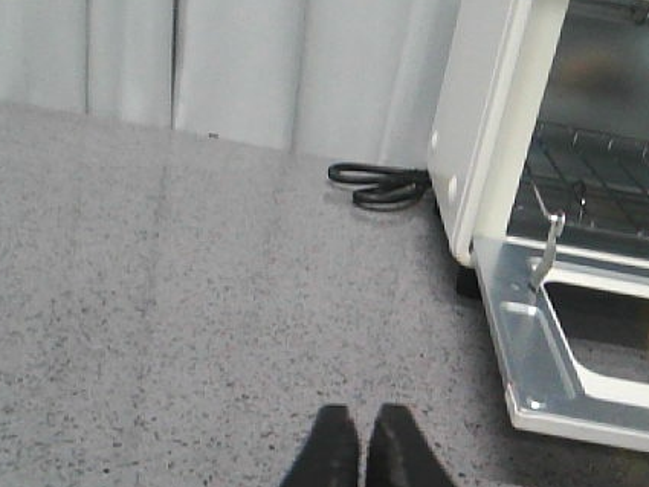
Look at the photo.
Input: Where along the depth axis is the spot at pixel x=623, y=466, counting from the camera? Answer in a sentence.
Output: The depth is 30.0cm.
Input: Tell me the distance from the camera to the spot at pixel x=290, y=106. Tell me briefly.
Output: Somewhere near 67.0cm.
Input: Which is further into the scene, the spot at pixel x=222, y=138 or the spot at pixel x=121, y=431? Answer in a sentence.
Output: The spot at pixel x=222, y=138 sits farther back.
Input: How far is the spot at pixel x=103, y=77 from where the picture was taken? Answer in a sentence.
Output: I'd say 66.1cm.
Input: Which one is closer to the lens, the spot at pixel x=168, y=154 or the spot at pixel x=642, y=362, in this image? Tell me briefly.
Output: The spot at pixel x=642, y=362, it seems.
